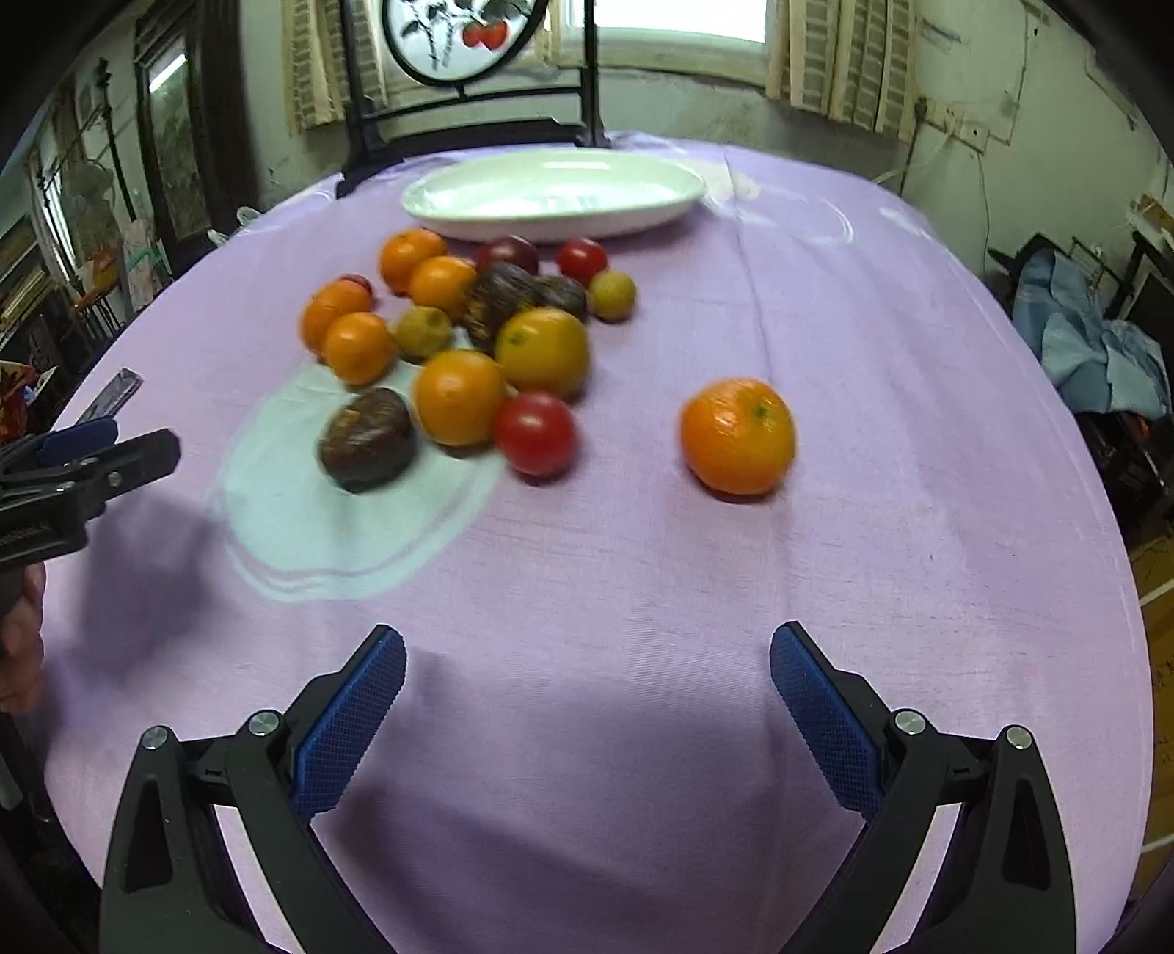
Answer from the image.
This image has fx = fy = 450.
[request] Not the length, the width: how wide is the small red tomato located at (x=536, y=435)? Tell me briefly.
[reply] Around 29 mm, I'd say.
[request] depth of the white plate
Tell me briefly.
[reply] Depth: 350 mm.
[request] Tell me how far into the scene the orange located at (x=735, y=425) sits, measured from the camera. Tell me briefly.
[reply] The orange located at (x=735, y=425) sits about 142 mm away.
